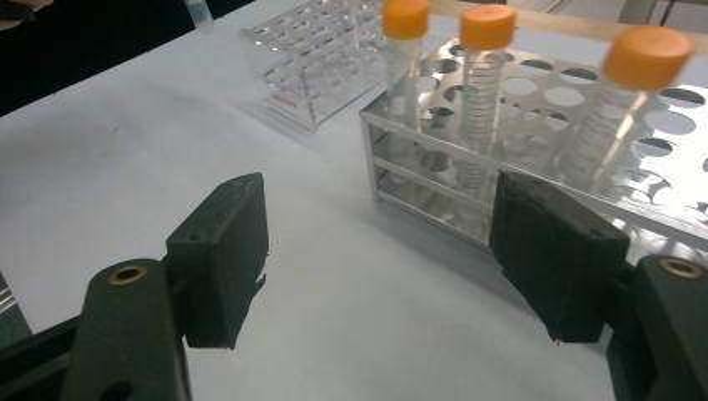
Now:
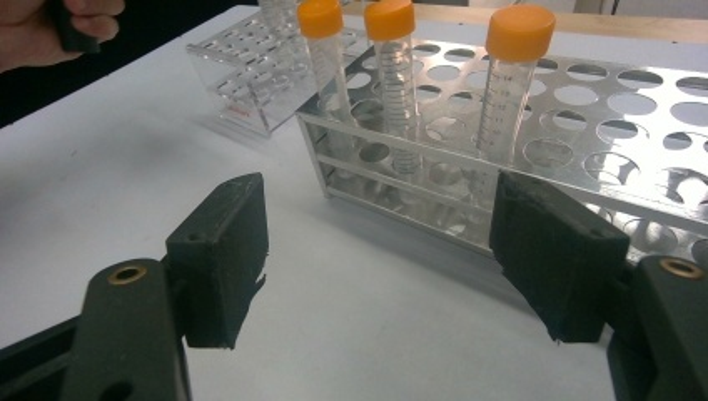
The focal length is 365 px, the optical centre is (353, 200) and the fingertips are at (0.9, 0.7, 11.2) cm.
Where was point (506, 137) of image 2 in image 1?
[598, 164]
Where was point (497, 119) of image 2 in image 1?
[596, 146]
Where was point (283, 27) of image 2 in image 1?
[338, 19]
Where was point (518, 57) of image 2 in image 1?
[643, 84]
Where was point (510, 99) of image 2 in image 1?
[615, 126]
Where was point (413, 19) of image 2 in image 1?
[511, 30]
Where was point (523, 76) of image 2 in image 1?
[638, 104]
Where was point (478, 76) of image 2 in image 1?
[559, 92]
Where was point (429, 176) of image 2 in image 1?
[491, 191]
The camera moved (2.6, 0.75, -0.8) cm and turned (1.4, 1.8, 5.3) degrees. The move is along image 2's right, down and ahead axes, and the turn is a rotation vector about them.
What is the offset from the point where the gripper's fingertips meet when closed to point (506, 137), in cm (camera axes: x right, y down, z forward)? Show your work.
Match in image 1: (598, 164)
Lens distortion: small
Corrected for the turn = (598, 164) rotated by (-1.4, -1.8, -5.3) degrees = (577, 152)
Disparity in x = 577 - 506 = 71 px
Pixels from centre = 577 - 353 = 224 px
Depth = (focal length * move right - pixels from centre * move ahead) / disparity = (365 * 2.6 - 224 * (-0.8)) / 71 = (949 - (-179.2)) / 71 = 1128.2 / 71 = 15.9 cm
Right of the camera = (x - centre x) * depth / focal length = (506 - 353) * 15.9 / 365 = 6.7 cm
Down from the camera = (y - centre y) * depth / focal length = (137 - 200) * 15.9 / 365 = -2.7 cm
Offset = (right, down, depth) - fingertips = (6.7, -2.7, 15.9) - (0.9, 0.7, 11.2) = (5.8, -3.4, 4.7) cm
If I closed now, would that point be between the fingertips? no
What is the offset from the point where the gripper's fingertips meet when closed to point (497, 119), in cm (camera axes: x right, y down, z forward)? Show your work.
Match in image 1: (596, 146)
Lens distortion: small
Corrected for the turn = (596, 146) rotated by (-1.4, -1.8, -5.3) degrees = (573, 135)
Disparity in x = 573 - 497 = 76 px
Pixels from centre = 573 - 353 = 220 px
Depth = (focal length * move right - pixels from centre * move ahead) / disparity = (365 * 2.6 - 220 * (-0.8)) / 76 = (949 - (-176)) / 76 = 1125 / 76 = 14.8 cm
Right of the camera = (x - centre x) * depth / focal length = (497 - 353) * 14.8 / 365 = 5.8 cm
Down from the camera = (y - centre y) * depth / focal length = (119 - 200) * 14.8 / 365 = -3.3 cm
Offset = (right, down, depth) - fingertips = (5.8, -3.3, 14.8) - (0.9, 0.7, 11.2) = (4.9, -4.0, 3.6) cm
If I closed now, would that point be between the fingertips? no
